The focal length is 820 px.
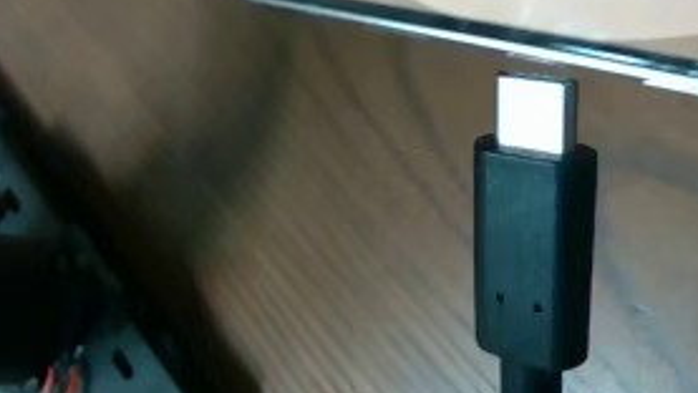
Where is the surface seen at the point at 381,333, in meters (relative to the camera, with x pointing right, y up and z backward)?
(0.014, -0.052, -0.313)

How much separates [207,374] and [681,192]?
209 millimetres

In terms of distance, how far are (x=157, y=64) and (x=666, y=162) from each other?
252 millimetres

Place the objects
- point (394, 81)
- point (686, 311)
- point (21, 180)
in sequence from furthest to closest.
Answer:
point (21, 180) → point (394, 81) → point (686, 311)

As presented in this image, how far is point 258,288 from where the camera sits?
1.154 feet

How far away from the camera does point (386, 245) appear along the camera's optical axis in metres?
0.32

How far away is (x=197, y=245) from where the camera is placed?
37.5 centimetres

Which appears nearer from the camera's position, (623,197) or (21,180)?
(623,197)

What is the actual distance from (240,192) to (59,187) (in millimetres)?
100

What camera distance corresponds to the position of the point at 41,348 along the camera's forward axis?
0.35 meters

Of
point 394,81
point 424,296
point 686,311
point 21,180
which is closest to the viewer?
point 686,311

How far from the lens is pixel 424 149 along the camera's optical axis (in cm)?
31.7

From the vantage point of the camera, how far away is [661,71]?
0.225 feet

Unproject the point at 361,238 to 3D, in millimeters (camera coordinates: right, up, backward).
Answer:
(6, -16, -326)

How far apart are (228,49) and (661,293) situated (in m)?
0.23

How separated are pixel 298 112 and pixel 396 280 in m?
0.09

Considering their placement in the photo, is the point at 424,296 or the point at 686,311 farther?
the point at 424,296

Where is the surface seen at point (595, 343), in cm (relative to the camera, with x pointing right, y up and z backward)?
(8.2, -4.9, -26.4)

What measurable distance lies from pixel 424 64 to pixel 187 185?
0.415 feet

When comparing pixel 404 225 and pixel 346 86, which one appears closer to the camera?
pixel 404 225

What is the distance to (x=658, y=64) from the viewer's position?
0.226 ft

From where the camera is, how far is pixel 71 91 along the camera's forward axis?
0.45 metres

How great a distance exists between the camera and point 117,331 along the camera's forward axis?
35.3 cm
